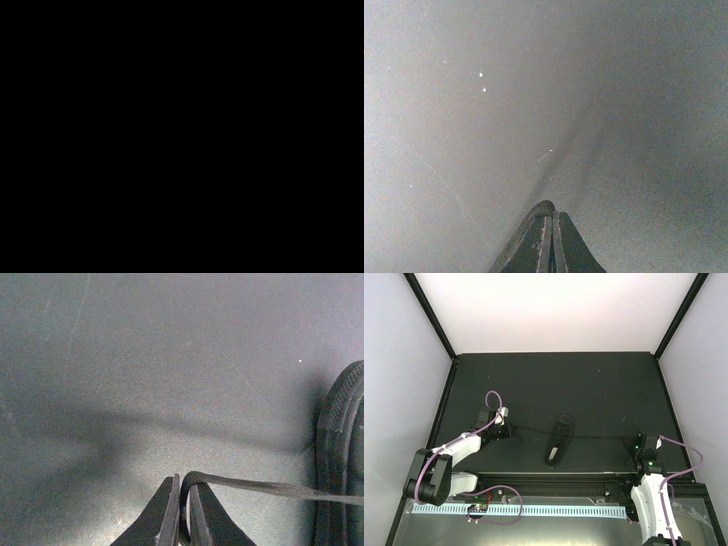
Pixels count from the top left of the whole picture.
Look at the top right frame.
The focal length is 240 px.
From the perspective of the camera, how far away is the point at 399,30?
298 mm

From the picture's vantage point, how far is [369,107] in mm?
355

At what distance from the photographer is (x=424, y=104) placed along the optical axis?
0.843 ft

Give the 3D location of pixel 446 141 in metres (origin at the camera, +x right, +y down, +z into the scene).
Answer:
(-0.097, 0.005, 0.231)

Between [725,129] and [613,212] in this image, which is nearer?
[725,129]

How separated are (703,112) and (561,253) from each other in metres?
0.091

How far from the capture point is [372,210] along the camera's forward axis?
1.115ft

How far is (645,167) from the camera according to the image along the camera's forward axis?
0.403ft

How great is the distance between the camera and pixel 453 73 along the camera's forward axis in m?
0.225

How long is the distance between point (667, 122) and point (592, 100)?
4.3 cm

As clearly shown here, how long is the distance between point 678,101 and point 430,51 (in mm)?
243

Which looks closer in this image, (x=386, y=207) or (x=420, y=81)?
(x=420, y=81)

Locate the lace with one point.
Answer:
(512, 247)

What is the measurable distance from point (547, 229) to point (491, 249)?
0.440 feet

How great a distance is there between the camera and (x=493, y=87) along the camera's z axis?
0.192m

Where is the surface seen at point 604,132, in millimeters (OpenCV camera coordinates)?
(33, -2, 136)

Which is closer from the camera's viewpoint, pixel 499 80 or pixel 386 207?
pixel 499 80

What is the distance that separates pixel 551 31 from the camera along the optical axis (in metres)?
0.159
